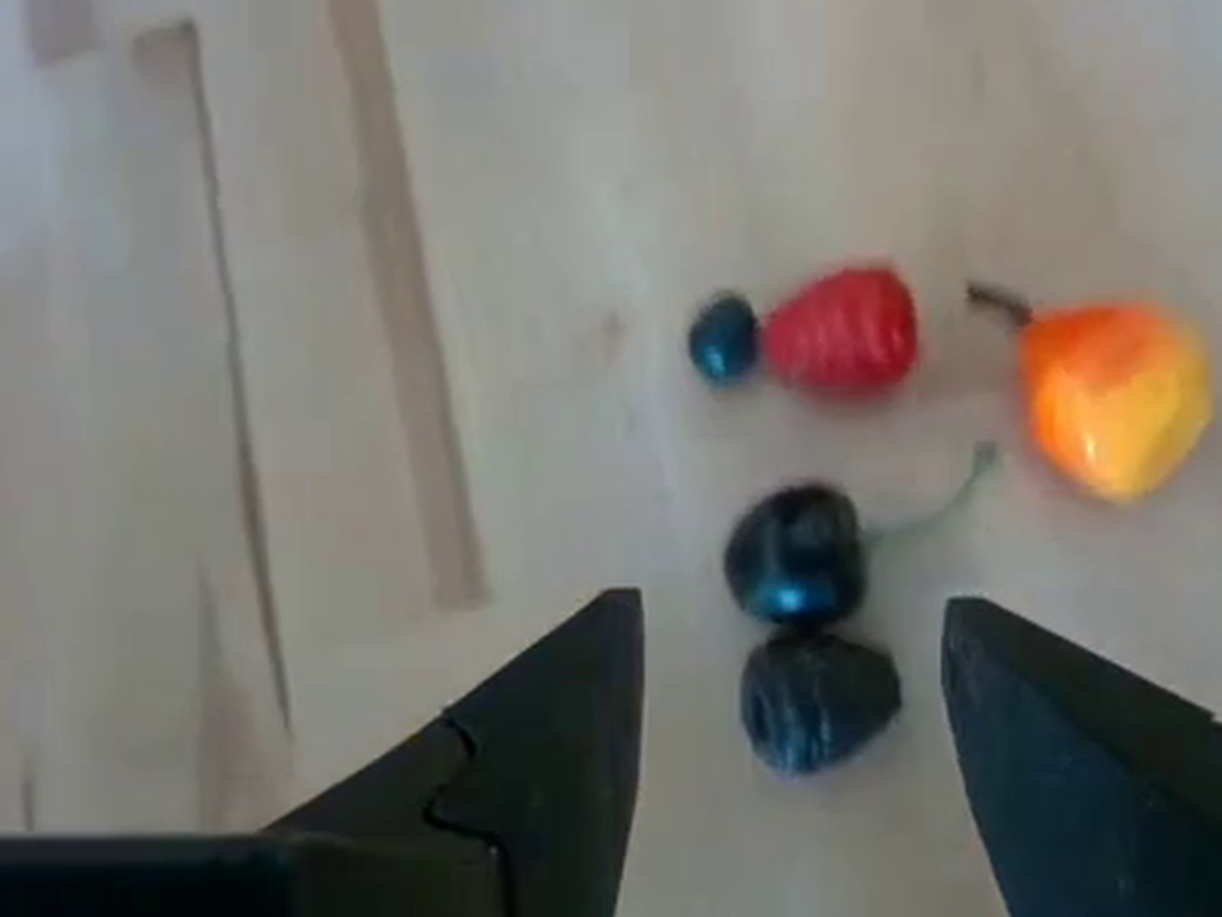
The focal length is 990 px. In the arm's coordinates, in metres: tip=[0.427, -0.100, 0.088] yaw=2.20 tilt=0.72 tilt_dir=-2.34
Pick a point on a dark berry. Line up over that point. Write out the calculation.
Dark berry: pixel (811, 701)
Where the gripper would land: (818, 693)
Error right in the image ≈ -0.001 m
Error up in the image ≈ -0.002 m
Image right, in the arm's axes = (cos(yaw), sin(yaw)) = (cos(2.20), sin(2.20)) = (-0.589, 0.808)
Image up, in the arm's axes = (-sin(yaw), cos(yaw)) = (-0.808, -0.589)
Move = error right × image right + error up × image up = -0.001 × (-0.589, 0.808) + (-0.002) × (-0.808, -0.589) = (0.002, 0.000) m
New position = tip + move = (0.427, -0.100) + (0.002, 0.000) = (0.429, -0.100) m
Length of the move = √(0.002² + 0.000²) = 0.002 m
Lined up to begin with (within 0.02 m)? 0.002 < 0.02, so yes
